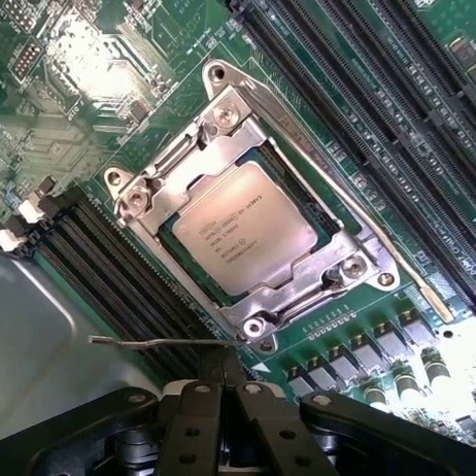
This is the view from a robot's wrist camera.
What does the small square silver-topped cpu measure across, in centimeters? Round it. 4 centimeters
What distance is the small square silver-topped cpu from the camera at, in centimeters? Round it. 15 centimeters
